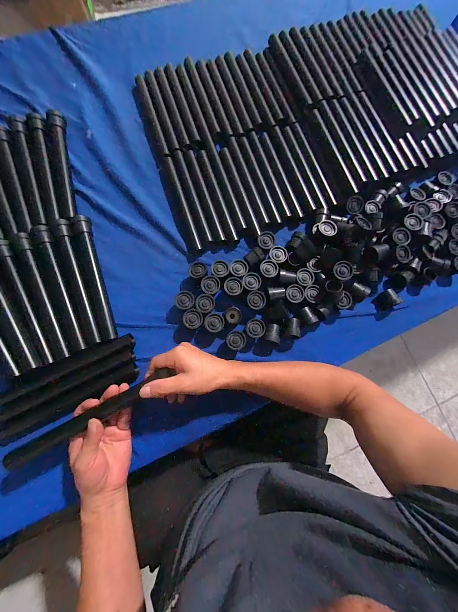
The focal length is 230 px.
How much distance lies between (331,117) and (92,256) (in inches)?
23.33

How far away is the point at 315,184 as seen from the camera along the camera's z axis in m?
0.489

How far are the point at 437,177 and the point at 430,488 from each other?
592mm

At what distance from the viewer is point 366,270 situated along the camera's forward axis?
436 millimetres

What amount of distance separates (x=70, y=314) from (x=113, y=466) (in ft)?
0.849

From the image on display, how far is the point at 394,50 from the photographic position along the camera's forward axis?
0.527 metres

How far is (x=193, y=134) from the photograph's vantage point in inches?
19.56

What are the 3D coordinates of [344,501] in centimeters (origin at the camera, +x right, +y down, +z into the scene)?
(12.2, 20.6, 23.9)

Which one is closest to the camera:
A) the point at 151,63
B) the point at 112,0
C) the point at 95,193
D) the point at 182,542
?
the point at 182,542

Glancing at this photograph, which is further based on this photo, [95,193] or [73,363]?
[95,193]

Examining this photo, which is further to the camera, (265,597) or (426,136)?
(426,136)

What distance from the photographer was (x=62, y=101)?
50.6 centimetres

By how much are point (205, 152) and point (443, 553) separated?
0.639 metres

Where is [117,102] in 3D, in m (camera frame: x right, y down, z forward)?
(-0.256, -0.465, 0.520)

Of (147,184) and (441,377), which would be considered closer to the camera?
(147,184)

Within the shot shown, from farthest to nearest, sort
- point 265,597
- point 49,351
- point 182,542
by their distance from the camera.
point 49,351
point 182,542
point 265,597

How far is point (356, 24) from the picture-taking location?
1.741ft

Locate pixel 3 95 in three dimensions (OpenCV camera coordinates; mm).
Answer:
(-480, -449, 483)

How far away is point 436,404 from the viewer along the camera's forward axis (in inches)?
43.67

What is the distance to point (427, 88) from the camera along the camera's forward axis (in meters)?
0.506

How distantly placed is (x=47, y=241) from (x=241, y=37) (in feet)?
2.185

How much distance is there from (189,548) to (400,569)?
0.272 m

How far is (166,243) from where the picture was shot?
1.517 feet
